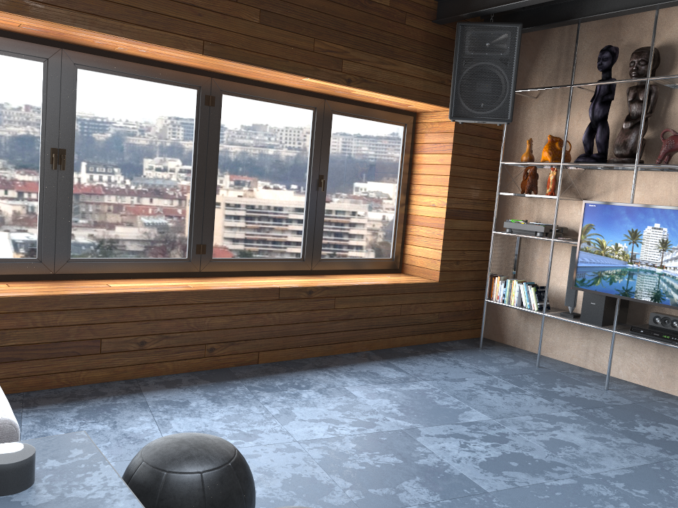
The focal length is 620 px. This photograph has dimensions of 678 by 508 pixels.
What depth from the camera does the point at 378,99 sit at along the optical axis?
484 centimetres

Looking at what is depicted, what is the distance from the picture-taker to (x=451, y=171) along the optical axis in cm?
511

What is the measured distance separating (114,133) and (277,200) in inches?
50.5

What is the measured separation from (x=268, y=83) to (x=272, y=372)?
2068 mm

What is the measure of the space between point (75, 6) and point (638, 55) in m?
3.61

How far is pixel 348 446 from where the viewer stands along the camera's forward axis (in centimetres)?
298

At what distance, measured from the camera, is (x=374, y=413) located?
11.4 ft

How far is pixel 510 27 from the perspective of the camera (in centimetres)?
438

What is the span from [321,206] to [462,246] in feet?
4.27

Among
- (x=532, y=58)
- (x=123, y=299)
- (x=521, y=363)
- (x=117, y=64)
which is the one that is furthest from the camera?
(x=532, y=58)

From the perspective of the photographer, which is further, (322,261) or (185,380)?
(322,261)

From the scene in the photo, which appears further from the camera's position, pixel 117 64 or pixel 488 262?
pixel 488 262

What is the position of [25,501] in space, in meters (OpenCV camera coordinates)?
(-0.75, 0.59, 1.46)

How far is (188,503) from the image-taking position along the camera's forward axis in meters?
1.63

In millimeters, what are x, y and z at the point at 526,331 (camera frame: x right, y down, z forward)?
(1601, 667, 5277)

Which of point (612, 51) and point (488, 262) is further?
point (488, 262)

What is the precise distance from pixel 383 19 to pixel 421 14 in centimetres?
39

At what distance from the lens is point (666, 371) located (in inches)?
171

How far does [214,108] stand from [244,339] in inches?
63.0

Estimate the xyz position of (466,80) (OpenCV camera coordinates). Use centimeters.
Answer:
(92, -126, 448)

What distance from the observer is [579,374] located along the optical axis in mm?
4650

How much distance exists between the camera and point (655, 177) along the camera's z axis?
4.42m

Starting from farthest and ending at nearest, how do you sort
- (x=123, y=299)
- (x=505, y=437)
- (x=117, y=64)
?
(x=117, y=64)
(x=123, y=299)
(x=505, y=437)
